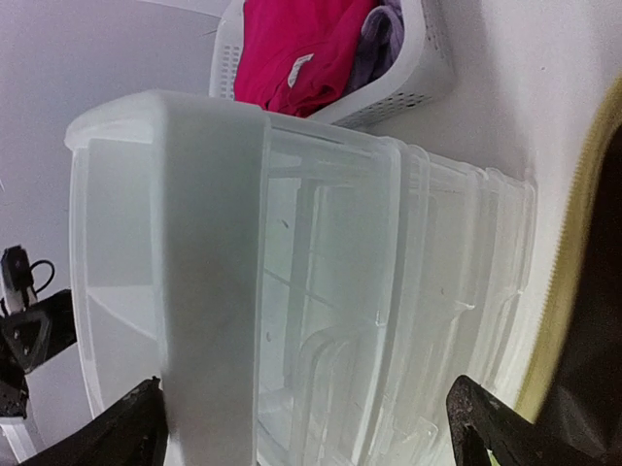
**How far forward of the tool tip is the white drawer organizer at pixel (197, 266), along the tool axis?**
1.0 cm

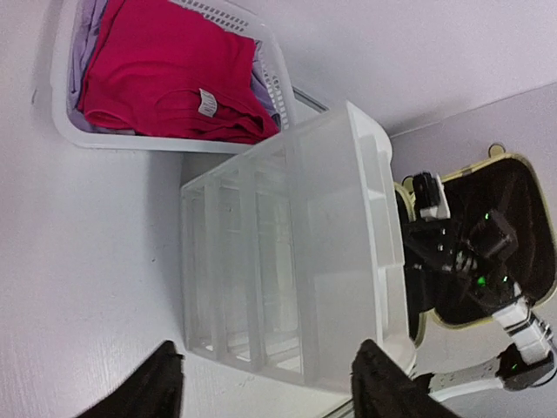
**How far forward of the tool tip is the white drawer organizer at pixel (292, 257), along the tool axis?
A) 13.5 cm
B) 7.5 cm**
A) 13.5 cm

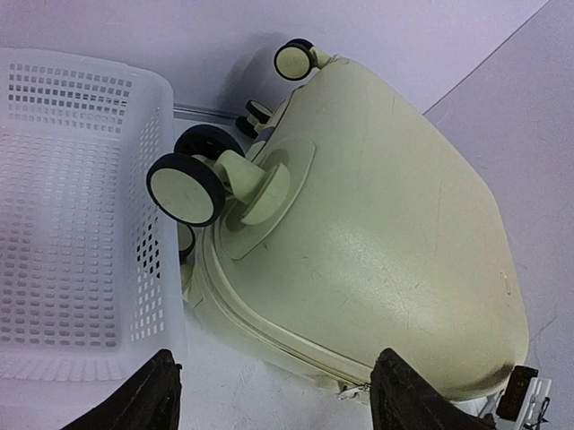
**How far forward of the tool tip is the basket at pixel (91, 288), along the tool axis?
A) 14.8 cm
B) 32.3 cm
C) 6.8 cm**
A) 14.8 cm

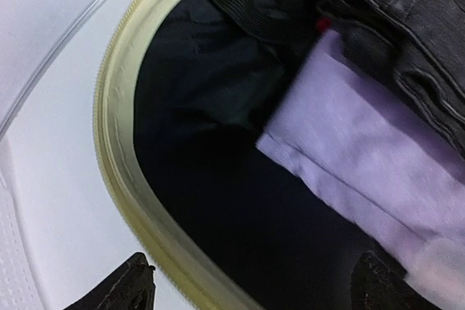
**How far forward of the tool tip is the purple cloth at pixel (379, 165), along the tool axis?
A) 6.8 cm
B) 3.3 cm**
A) 6.8 cm

